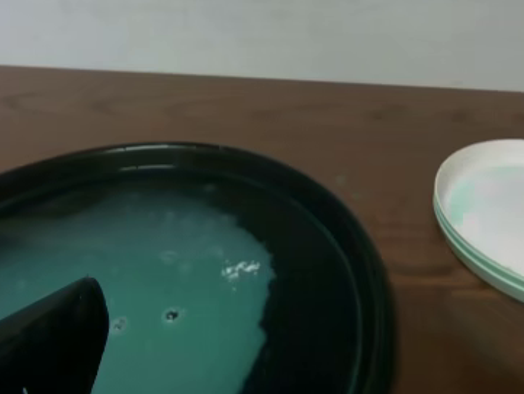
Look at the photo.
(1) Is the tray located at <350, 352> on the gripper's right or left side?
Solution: The answer is right.
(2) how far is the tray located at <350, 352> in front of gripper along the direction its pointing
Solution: The tray located at <350, 352>: 13 centimeters.
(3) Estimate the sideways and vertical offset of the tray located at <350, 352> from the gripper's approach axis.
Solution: Move 1 centimeter to the right and 15 centimeters down.
